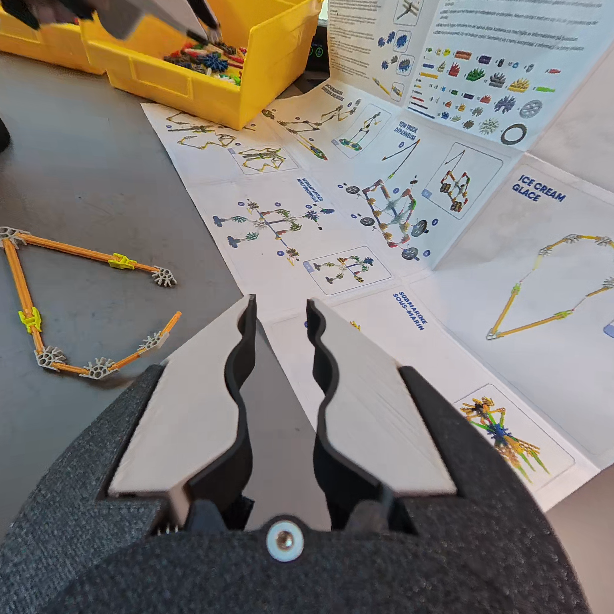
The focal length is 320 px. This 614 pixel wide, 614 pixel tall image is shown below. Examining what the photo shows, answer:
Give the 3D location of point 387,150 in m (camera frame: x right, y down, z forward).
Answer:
(0.092, -0.182, 0.406)

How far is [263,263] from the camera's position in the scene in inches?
11.44

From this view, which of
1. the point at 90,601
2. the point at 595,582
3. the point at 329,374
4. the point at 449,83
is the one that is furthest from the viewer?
the point at 449,83

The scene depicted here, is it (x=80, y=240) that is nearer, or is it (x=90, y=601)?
(x=90, y=601)

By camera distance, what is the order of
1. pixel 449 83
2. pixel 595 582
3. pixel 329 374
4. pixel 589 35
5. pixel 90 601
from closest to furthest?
pixel 90 601, pixel 329 374, pixel 595 582, pixel 589 35, pixel 449 83

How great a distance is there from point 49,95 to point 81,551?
1.753ft

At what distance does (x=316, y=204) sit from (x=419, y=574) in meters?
0.349

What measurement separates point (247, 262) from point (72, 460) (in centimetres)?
23.6

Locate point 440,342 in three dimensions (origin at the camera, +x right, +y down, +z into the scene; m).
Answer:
(0.107, 0.031, 0.271)

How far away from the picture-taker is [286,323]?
0.826 feet

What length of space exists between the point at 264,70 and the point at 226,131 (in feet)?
0.280

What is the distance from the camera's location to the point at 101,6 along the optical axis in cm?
23.2

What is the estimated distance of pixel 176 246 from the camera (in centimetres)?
28.1

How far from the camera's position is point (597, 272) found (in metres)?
0.245

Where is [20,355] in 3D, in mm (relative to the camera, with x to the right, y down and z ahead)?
(-185, 32, 192)

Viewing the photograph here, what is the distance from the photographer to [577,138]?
259mm

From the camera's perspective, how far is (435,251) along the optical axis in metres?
0.326

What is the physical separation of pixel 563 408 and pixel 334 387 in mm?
217

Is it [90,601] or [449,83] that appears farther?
[449,83]

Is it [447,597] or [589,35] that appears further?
[589,35]

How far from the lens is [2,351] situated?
0.191 meters

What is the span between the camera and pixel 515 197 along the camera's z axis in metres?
0.282

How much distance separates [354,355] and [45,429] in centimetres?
18.7
